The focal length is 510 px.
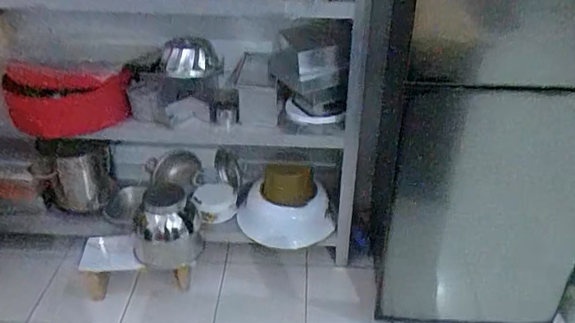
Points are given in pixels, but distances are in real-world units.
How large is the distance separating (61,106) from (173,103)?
0.382 m

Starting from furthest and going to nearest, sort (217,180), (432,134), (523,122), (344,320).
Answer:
(217,180)
(344,320)
(432,134)
(523,122)

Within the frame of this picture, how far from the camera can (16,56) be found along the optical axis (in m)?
1.608

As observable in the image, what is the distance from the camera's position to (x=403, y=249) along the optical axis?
1.753m

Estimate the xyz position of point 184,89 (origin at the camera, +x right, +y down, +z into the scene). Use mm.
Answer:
(-312, -219, 1581)

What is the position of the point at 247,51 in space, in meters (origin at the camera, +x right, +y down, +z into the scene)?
(-0.123, -0.338, 1.584)

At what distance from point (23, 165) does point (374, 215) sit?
1.200 meters

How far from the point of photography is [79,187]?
181.2 cm

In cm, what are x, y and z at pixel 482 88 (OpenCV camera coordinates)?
(48.3, -18.0, 126.4)

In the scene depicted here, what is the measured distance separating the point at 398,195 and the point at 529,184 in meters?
0.405

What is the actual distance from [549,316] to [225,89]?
125.7 centimetres

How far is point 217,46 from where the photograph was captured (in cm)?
159.3

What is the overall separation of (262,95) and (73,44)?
0.601m

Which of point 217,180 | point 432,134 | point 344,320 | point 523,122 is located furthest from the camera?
point 217,180

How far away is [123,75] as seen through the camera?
1.612m

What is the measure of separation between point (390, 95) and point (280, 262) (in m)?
0.721

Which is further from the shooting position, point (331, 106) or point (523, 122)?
point (331, 106)

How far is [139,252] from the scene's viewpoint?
175.1 cm

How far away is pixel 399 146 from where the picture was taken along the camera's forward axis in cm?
162.2

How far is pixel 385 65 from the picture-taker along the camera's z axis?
1.442 meters

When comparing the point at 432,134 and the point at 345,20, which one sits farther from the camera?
the point at 432,134

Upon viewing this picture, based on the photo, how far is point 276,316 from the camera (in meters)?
1.703

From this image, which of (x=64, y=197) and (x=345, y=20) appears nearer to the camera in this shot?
(x=345, y=20)
